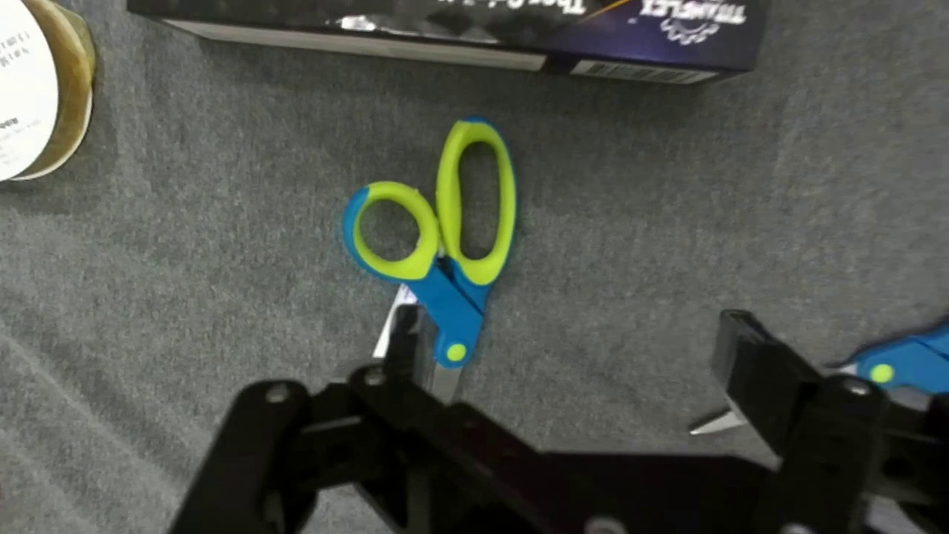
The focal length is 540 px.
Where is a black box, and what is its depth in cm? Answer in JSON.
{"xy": [445, 30], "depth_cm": 20.2}
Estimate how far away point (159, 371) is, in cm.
30.5
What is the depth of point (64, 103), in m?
0.26
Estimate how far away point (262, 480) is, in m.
0.09
